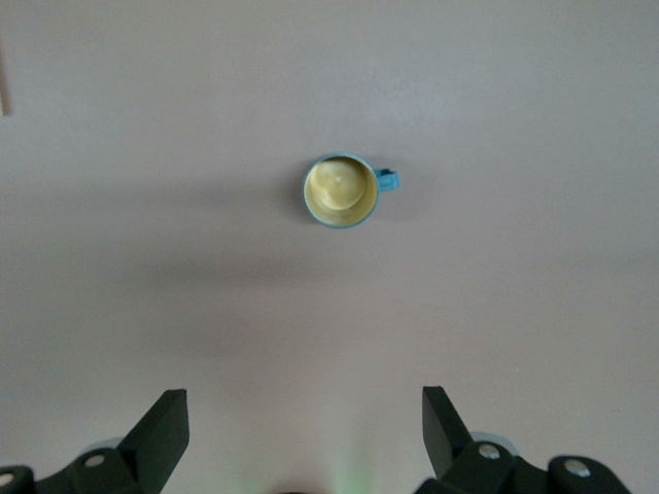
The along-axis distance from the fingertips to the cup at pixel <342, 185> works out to 366 mm.
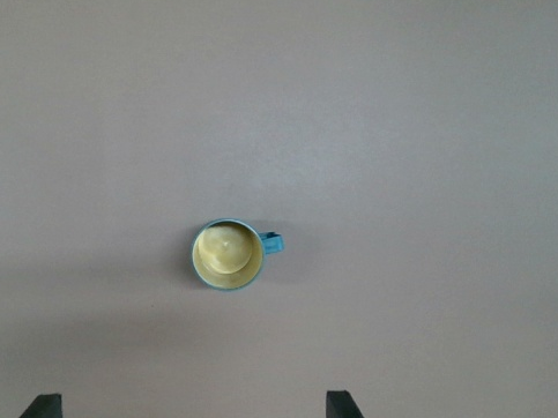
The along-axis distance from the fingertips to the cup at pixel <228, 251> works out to 428 mm.
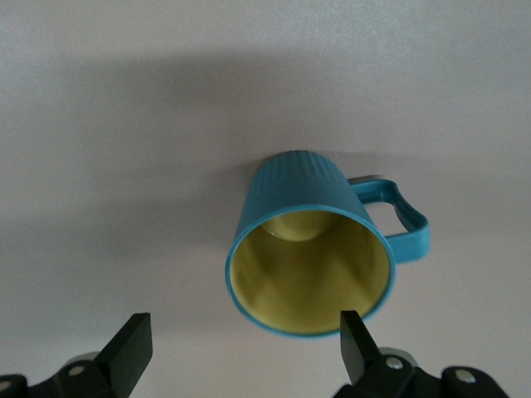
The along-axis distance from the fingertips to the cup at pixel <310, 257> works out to 68 mm.
